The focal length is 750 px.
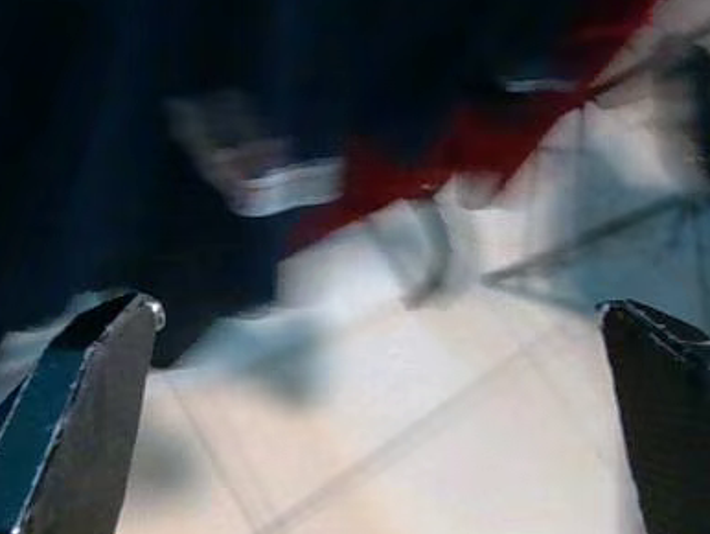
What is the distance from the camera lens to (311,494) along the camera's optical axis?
35.20 inches

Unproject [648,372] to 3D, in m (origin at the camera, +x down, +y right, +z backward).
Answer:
(0.014, 0.038, -0.101)

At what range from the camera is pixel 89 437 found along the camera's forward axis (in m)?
0.08

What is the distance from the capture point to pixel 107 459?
89 millimetres

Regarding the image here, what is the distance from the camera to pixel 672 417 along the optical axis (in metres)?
0.09

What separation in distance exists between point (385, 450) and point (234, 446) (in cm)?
19.5

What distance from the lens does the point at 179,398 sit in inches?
34.78

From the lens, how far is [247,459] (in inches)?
34.68

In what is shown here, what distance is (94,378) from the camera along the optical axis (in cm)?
8.6

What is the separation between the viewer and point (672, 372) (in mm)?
93

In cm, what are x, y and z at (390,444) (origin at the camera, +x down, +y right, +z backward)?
(22.3, 4.3, -96.9)

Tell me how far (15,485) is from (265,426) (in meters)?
0.86

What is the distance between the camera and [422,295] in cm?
114.1

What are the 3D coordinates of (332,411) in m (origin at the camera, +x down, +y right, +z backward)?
(0.180, -0.031, -0.956)
